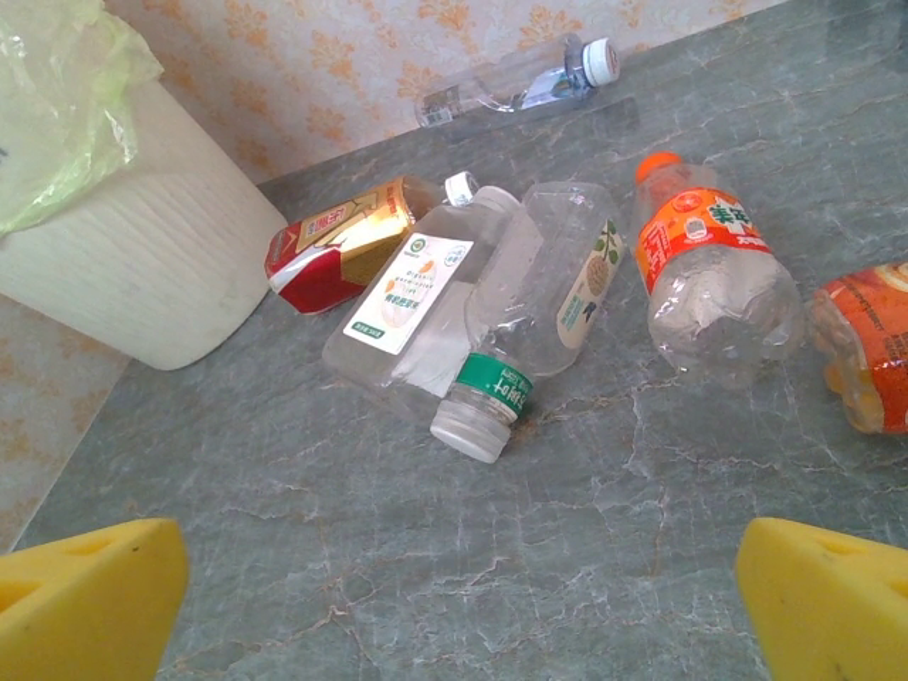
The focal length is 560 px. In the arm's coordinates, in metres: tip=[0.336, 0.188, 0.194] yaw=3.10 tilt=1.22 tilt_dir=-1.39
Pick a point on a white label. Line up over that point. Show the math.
White label: at (402, 298)
Spot straight below the gripper: below the image
Offset right in the image ≈ -0.115 m
Offset up in the image ≈ 0.213 m
Image right, in the arm's axes = (cos(yaw), sin(yaw)) = (cos(3.10), sin(3.10)) = (-0.999, 0.042)
Image up, in the arm's axes = (-sin(yaw), cos(yaw)) = (-0.042, -0.999)
Move = offset right × image right + offset up × image up = -0.115 × (-0.999, 0.042) + 0.213 × (-0.042, -0.999) = (0.106, -0.218) m
New position = tip + move = (0.336, 0.188) + (0.106, -0.218) = (0.442, -0.030) m
Length of the move = √(0.106² + (-0.218)²) = 0.242 m
Lined up before the move (within 0.02 m)? 0.242 ≥ 0.02, so no
